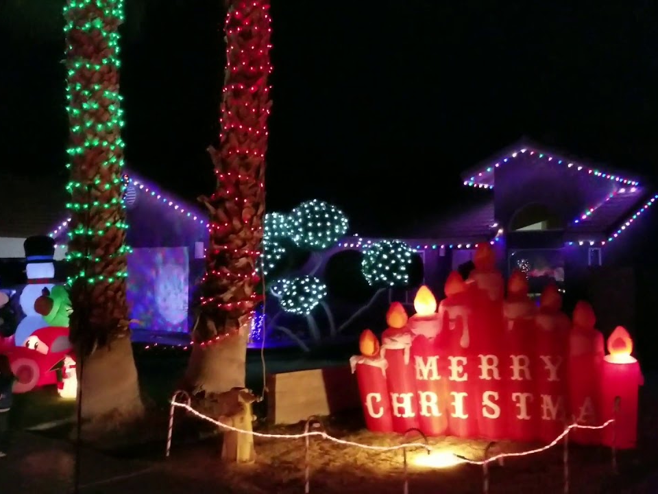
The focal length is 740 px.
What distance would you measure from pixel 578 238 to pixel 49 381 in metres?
12.2

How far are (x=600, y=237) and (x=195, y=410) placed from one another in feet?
41.0

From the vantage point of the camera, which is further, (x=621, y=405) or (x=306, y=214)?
(x=306, y=214)

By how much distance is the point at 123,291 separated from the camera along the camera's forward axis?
349 inches

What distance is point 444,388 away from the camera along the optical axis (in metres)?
8.26

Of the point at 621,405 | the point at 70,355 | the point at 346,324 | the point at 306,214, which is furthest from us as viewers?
the point at 346,324

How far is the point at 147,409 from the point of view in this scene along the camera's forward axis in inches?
354

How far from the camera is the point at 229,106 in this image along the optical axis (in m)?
8.81

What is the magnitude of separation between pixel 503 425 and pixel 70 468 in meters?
4.56

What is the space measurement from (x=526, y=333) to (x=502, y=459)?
1.42 m

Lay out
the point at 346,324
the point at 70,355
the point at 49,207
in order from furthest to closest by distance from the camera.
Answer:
1. the point at 49,207
2. the point at 346,324
3. the point at 70,355

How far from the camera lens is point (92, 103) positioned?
869 cm

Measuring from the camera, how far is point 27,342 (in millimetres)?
11736

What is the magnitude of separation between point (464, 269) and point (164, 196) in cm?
794

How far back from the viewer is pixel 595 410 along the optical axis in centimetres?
775

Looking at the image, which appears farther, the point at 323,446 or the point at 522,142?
the point at 522,142

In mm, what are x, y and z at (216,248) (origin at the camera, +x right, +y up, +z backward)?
(-1332, -12, -8765)

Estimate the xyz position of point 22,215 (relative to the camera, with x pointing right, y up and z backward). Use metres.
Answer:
(-11.29, 1.15, -27.08)

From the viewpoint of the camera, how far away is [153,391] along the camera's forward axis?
11.8 meters

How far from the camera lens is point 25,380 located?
10.9 metres

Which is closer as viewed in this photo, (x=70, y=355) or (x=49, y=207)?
(x=70, y=355)

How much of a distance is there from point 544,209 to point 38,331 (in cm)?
1295

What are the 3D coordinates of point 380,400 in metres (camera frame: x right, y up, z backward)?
(0.60, -1.76, -8.54)
